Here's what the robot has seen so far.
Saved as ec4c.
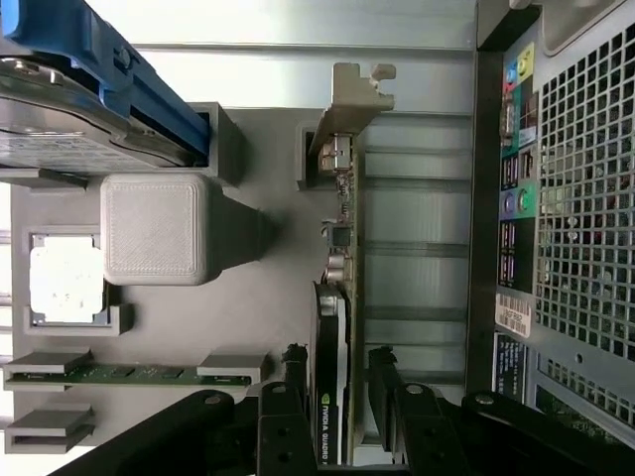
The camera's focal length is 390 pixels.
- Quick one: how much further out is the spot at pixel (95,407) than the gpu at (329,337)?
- 0.082 meters
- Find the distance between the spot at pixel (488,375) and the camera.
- 0.225 meters
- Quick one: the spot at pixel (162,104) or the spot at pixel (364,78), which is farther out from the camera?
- the spot at pixel (162,104)
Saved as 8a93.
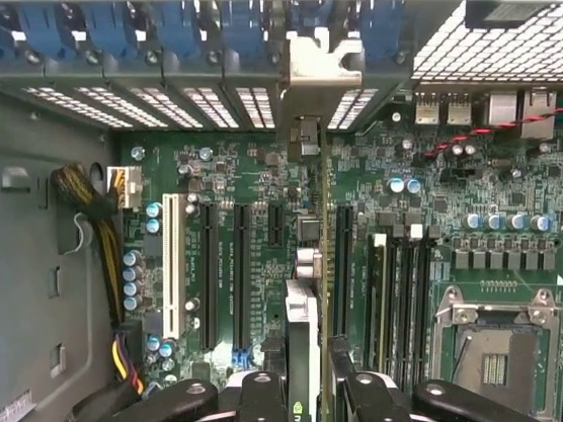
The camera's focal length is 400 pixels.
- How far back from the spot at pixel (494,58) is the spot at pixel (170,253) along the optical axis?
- 0.063 meters
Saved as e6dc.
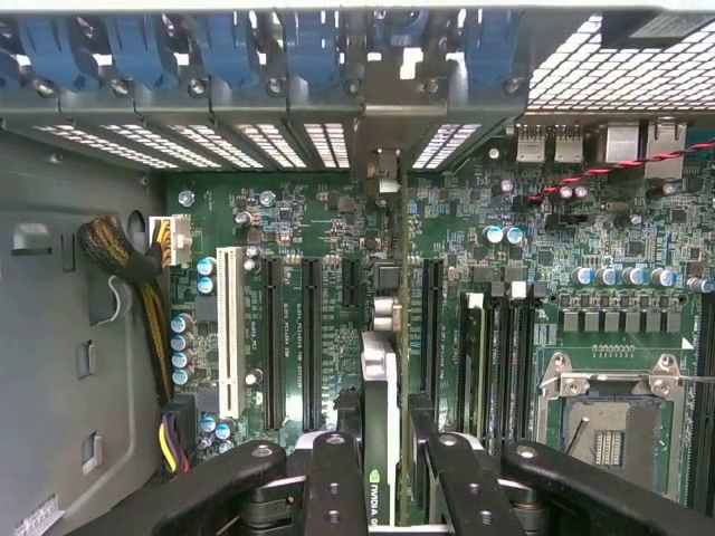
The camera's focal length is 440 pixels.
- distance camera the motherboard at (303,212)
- 0.225 meters
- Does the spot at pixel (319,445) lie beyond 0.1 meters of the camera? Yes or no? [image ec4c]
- yes
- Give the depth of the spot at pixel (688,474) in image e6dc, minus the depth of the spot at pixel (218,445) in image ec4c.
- 0.138 meters
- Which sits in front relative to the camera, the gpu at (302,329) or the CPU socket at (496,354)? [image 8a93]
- the gpu
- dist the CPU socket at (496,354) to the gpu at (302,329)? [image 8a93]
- 0.172 meters
